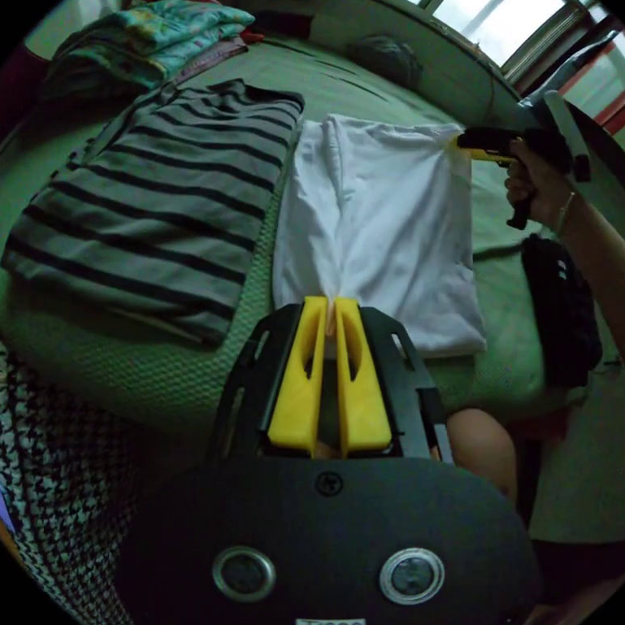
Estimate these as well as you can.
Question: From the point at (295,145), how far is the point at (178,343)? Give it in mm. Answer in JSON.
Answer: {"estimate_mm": 322}

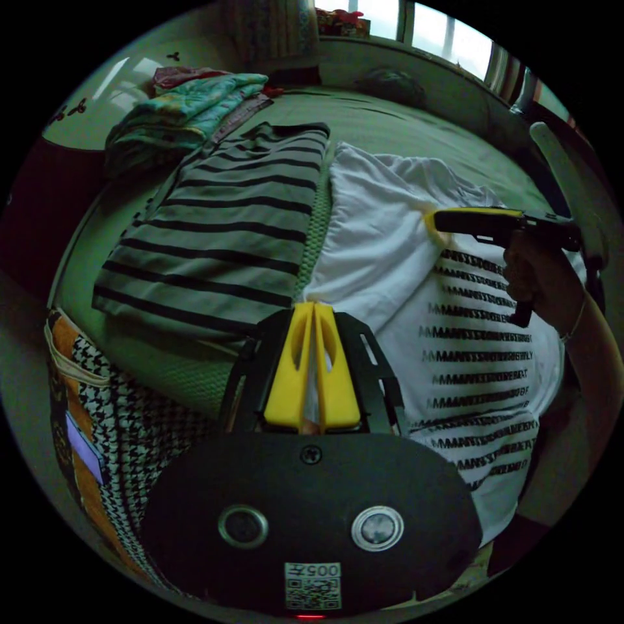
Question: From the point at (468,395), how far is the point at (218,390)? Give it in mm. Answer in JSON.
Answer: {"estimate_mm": 326}

